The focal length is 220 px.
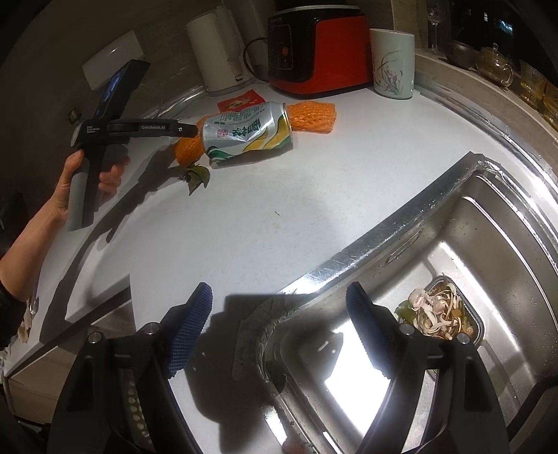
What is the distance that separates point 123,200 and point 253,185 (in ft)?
0.823

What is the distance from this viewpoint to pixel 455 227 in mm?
287

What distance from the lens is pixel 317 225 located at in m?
0.189

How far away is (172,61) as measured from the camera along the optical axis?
1.469 feet

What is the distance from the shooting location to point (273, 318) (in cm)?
15.1

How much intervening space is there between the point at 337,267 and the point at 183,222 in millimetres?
173

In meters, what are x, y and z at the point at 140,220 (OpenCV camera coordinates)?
(-0.191, -0.012, 0.255)

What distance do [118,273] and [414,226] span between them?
0.333m

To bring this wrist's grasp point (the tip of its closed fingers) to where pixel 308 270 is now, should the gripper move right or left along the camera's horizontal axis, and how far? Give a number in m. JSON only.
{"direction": "right", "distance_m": 0.022}

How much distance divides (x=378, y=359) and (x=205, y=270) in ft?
0.529

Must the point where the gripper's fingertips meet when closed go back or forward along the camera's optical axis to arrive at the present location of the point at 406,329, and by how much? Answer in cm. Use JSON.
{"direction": "back", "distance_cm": 6.0}

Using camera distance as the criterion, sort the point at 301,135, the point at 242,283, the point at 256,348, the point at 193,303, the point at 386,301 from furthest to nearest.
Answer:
the point at 386,301 > the point at 301,135 > the point at 242,283 > the point at 256,348 > the point at 193,303

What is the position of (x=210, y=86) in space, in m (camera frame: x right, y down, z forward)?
(-0.190, -0.401, 0.483)

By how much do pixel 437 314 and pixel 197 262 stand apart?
36.6cm

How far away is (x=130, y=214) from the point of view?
270mm

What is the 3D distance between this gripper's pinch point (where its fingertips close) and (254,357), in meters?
0.060

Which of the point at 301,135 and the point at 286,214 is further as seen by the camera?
the point at 301,135

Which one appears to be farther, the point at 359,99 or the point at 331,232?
the point at 359,99

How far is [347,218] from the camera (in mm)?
186

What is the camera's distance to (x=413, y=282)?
1.015 ft

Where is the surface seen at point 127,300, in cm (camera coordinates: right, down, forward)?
(-20.7, 9.7, 23.1)

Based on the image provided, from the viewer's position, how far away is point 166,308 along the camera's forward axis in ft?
0.566

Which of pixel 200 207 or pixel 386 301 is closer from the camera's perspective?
pixel 200 207

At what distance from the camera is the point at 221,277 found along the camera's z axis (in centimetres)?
18.0

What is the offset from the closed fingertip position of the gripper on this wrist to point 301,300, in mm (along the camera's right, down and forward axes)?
(16, 16, 27)

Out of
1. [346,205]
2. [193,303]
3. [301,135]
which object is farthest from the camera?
[301,135]

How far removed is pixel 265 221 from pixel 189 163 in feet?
0.583
